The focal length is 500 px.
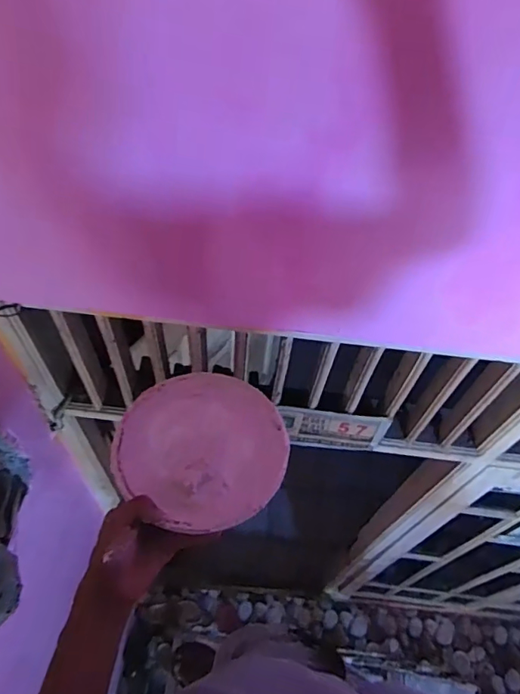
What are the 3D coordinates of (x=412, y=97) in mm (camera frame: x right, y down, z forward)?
(121, -198, 395)

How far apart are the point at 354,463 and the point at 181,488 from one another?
210.3cm

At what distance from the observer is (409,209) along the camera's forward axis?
1.575ft

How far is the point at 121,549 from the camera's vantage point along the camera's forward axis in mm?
458

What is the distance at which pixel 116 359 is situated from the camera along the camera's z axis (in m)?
0.83

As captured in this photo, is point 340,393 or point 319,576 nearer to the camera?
point 340,393

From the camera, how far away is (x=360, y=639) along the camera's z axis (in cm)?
246.5

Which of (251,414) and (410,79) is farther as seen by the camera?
(251,414)

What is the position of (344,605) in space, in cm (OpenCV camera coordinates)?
(42.4, 130.0, 249.9)

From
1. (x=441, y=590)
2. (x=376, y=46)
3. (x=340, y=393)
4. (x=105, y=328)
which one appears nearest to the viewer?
(x=376, y=46)

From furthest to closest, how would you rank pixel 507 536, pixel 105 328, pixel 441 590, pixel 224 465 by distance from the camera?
pixel 441 590
pixel 507 536
pixel 105 328
pixel 224 465

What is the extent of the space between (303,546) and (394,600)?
1.658 ft

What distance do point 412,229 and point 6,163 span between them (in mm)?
412

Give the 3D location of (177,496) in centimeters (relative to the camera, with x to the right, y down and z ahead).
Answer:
(-8.0, 14.6, 48.6)

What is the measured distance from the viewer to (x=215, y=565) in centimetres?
252.8

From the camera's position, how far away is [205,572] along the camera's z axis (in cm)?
252.0

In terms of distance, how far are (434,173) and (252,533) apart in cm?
242.0

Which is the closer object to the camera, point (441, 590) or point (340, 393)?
point (340, 393)

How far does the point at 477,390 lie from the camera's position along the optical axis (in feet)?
2.84

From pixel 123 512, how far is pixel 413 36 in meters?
0.46

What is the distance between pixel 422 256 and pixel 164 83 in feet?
1.00

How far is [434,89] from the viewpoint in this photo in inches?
15.25

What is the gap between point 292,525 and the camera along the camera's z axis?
8.396ft
